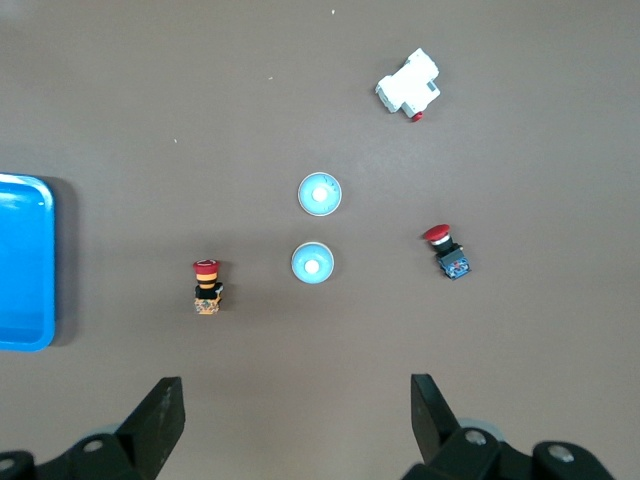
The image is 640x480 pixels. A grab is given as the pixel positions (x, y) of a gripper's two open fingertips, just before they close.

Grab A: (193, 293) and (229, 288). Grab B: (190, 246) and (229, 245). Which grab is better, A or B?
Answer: A

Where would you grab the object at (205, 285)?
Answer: [[192, 285], [230, 285]]

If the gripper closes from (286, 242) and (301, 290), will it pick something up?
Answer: No

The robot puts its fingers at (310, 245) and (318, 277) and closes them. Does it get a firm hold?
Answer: No

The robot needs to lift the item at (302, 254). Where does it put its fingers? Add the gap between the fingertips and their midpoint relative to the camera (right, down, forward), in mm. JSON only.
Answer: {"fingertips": [[286, 258], [339, 265]], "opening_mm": 81, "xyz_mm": [-15, 31, 586]}

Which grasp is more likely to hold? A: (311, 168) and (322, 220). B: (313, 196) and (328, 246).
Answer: A

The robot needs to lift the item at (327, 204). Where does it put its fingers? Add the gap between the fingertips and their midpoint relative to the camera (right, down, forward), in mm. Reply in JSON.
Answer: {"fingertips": [[294, 184], [346, 203]], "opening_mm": 82, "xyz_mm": [-2, -71, 576]}

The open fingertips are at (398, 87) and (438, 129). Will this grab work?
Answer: No

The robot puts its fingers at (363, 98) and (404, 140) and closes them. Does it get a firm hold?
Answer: No

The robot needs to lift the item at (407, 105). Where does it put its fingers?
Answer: [[389, 70], [430, 111]]

